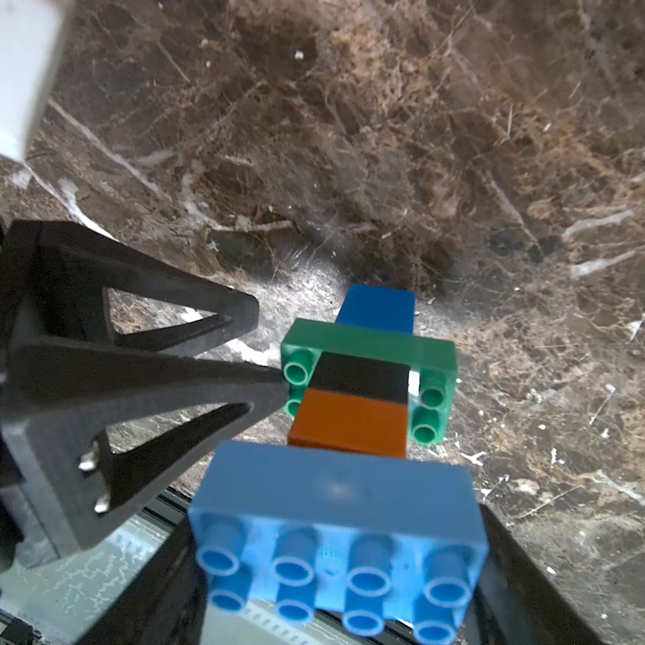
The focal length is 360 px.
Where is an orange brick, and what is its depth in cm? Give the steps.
Pixel: (339, 422)
Opposite edges: (296, 416), (406, 429)
Apparent size = √((406 − 296)² + (429 − 416)²) = 111 px
Actual size ≈ 3.2 cm
Depth = focal length × actual size / apparent size = 360 × 3.2 / 111 = 10.4 cm
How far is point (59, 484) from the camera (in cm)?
9.4
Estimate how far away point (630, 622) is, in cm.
24.9
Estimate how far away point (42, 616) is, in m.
0.521
